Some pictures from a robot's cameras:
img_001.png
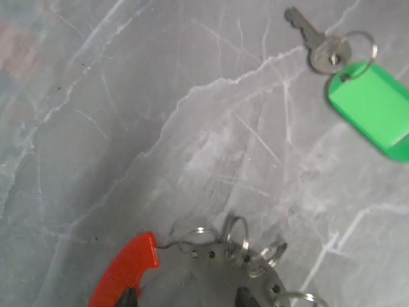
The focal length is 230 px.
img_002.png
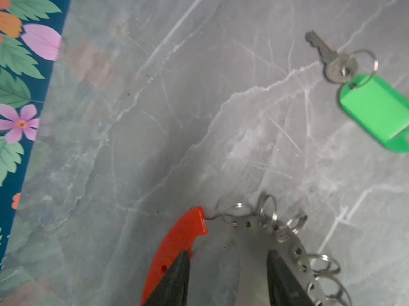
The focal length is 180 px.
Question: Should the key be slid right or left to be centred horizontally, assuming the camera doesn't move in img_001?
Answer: left

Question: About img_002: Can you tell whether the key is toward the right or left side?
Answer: right

